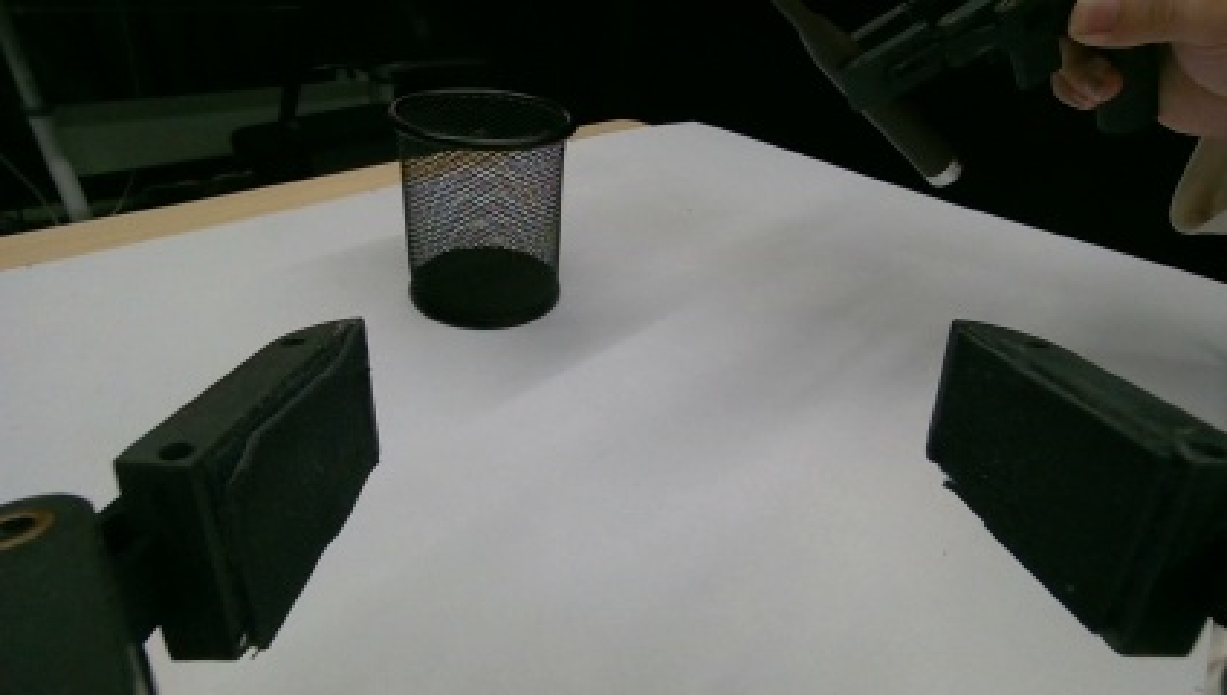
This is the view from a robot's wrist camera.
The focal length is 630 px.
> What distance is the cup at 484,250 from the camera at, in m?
0.301 meters or so.
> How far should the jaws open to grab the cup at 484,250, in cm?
Close to 7.4 centimeters.
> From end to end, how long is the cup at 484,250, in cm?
I make the cup at 484,250 about 13.0 centimeters.
